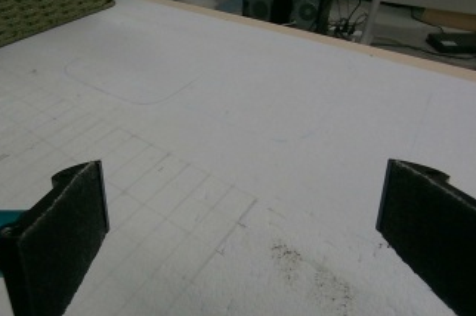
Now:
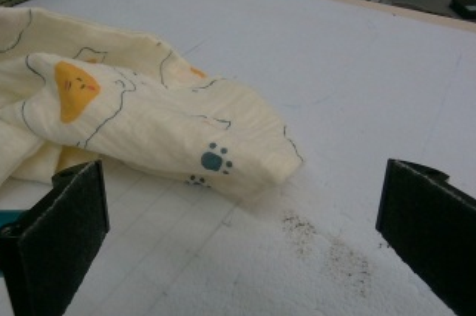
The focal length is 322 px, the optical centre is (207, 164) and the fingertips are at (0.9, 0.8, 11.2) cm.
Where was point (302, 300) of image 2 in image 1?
out of view
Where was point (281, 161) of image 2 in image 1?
[269, 192]
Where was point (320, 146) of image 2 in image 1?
[305, 179]
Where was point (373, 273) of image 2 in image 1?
[354, 298]
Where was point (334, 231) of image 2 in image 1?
[319, 258]
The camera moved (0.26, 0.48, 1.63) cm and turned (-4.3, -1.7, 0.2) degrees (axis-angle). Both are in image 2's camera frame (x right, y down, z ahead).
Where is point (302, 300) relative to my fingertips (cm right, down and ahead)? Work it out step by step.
Same point in image 1: out of view, so can't triangulate
Depth by eye ≈ 14.5 cm
Right of the camera = (x − centre x) × depth ÷ focal length = (302 − 207) × 14.5 ÷ 322 = 4.3 cm
Down from the camera = (y − centre y) × depth ÷ focal length = (300 − 164) × 14.5 ÷ 322 = 6.1 cm
From the fingertips = (right, down, depth) − fingertips = (4.3, 6.1, 14.5) − (0.9, 0.8, 11.2) = (3.4, 5.3, 3.3) cm
If I closed now, would that point be between the fingertips? no
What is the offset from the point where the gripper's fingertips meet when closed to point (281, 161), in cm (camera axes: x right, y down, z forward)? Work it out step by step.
Same point in image 1: (269, 192)
Lens distortion: small
Without the rotation = (269, 192) rotated by (4.3, 1.7, -0.2) degrees = (279, 168)
Parallax in y = 168 − 161 = 7 px, too small to triangulate
Depth by eye ≈ 16.5 cm
Right of the camera = (x − centre x) × depth ÷ focal length = (281 − 207) × 16.5 ÷ 322 = 3.8 cm
Down from the camera = (y − centre y) × depth ÷ focal length = (161 − 164) × 16.5 ÷ 322 = -0.2 cm
From the fingertips = (right, down, depth) − fingertips = (3.8, -0.2, 16.5) − (0.9, 0.8, 11.2) = (2.9, -1.0, 5.3) cm
If I closed now, would that point be between the fingertips? no
